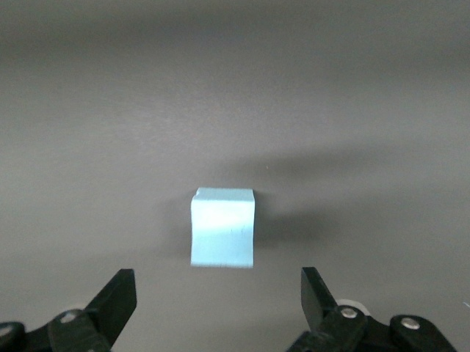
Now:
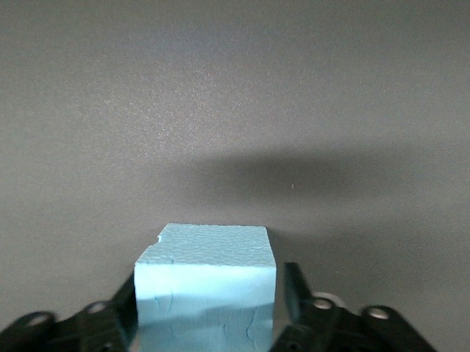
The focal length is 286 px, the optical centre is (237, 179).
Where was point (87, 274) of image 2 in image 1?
[153, 216]
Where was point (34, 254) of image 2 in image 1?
[123, 204]
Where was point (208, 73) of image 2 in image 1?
[222, 106]
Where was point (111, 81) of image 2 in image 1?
[169, 110]
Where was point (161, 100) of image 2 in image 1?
[196, 120]
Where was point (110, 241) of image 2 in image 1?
[166, 197]
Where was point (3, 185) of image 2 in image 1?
[107, 166]
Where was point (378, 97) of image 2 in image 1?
[313, 120]
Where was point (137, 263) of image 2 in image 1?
[192, 200]
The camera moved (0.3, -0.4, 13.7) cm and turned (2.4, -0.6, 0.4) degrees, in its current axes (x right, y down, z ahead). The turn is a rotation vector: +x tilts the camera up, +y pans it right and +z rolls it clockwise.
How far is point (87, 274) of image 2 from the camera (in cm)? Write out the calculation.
Match in image 1: (153, 216)
Lens distortion: small
Corrected for the turn = (153, 216) rotated by (-2.4, 0.6, -0.4) degrees = (156, 229)
Parallax in x = 156 - 87 = 69 px
Pixels from centre = 156 - 237 = -81 px
Depth = (focal length * move right - pixels from centre * move ahead) / parallax = (286 * 0.3 - (-81) * 13.7) / 69 = (85.8 - (-1109.7)) / 69 = 1195.5 / 69 = 17.3 cm
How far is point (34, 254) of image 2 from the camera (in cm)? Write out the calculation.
Match in image 1: (123, 204)
Lens distortion: small
Corrected for the turn = (123, 204) rotated by (-2.4, 0.6, -0.4) degrees = (126, 217)
Parallax in x = 126 - 34 = 92 px
Pixels from centre = 126 - 237 = -111 px
Depth = (focal length * move right - pixels from centre * move ahead) / parallax = (286 * 0.3 - (-111) * 13.7) / 92 = (85.8 - (-1520.7)) / 92 = 1606.5 / 92 = 17.5 cm
